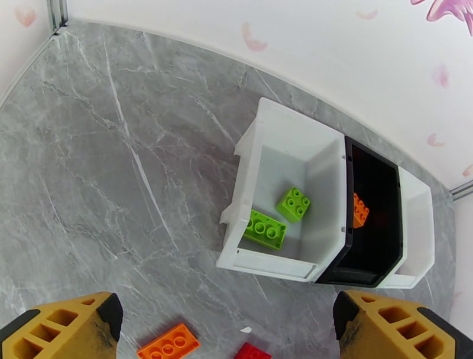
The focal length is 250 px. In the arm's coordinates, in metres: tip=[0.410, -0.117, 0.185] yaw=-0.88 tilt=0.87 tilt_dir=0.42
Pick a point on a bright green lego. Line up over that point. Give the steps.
Bright green lego: pixel (265, 231)
Going straight down, the gripper lands at: (180, 286)
Gap right in the image ≈ 0.095 m
Gap up in the image ≈ 0.065 m
Image right, in the arm's axes = (cos(yaw), sin(yaw)) = (cos(-0.88), sin(-0.88)) = (0.637, -0.771)
Image up, in the arm's axes = (-sin(yaw), cos(yaw)) = (0.771, 0.637)
Move = gap right × image right + gap up × image up = 0.095 × (0.637, -0.771) + 0.065 × (0.771, 0.637) = (0.111, -0.032) m
New position = tip + move = (0.410, -0.117) + (0.111, -0.032) = (0.521, -0.149) m
Length of the move = √(0.111² + (-0.032)²) = 0.116 m
Already lined up (within 0.02 m)? 0.116 ≥ 0.02, so no
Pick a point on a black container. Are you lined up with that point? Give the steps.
Black container: pixel (372, 251)
Going straight down, the gripper lands at: (180, 286)
Gap right in the image ≈ 0.269 m
Gap up in the image ≈ 0.033 m
Image right, in the arm's axes = (cos(yaw), sin(yaw)) = (cos(-0.88), sin(-0.88)) = (0.637, -0.771)
Image up, in the arm's axes = (-sin(yaw), cos(yaw)) = (0.771, 0.637)
Move = gap right × image right + gap up × image up = 0.269 × (0.637, -0.771) + 0.033 × (0.771, 0.637) = (0.197, -0.186) m
New position = tip + move = (0.410, -0.117) + (0.197, -0.186) = (0.607, -0.303) m
Length of the move = √(0.197² + (-0.186)²) = 0.271 m
Lined up (within 0.02 m)? 0.271 ≥ 0.02, so no
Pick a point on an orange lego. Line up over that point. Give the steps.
Orange lego: pixel (174, 344)
Going straight down, the gripper lands at: (180, 286)
Gap right in the image ≈ -0.009 m
Gap up in the image ≈ -0.065 m
Image right, in the arm's axes = (cos(yaw), sin(yaw)) = (cos(-0.88), sin(-0.88)) = (0.637, -0.771)
Image up, in the arm's axes = (-sin(yaw), cos(yaw)) = (0.771, 0.637)
Move = gap right × image right + gap up × image up = -0.009 × (0.637, -0.771) + (-0.065) × (0.771, 0.637) = (-0.056, -0.034) m
New position = tip + move = (0.410, -0.117) + (-0.056, -0.034) = (0.354, -0.151) m
Length of the move = √((-0.056)² + (-0.034)²) = 0.066 m
Already lined up (within 0.02 m)? 0.066 ≥ 0.02, so no
